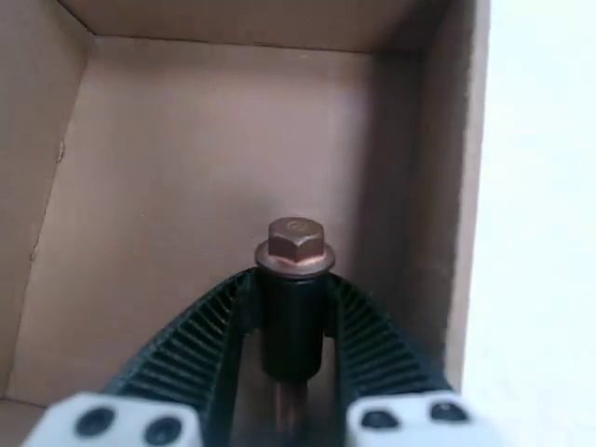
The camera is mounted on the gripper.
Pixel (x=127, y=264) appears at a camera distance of 0.163 meters.
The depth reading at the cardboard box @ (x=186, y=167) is 0.168 meters.
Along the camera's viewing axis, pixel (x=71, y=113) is 0.180 meters out.
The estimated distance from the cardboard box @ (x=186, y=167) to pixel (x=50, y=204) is 0.058 meters.
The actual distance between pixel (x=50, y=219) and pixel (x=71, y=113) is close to 0.046 meters.
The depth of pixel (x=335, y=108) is 0.165 meters.
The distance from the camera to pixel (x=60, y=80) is 0.173 meters.
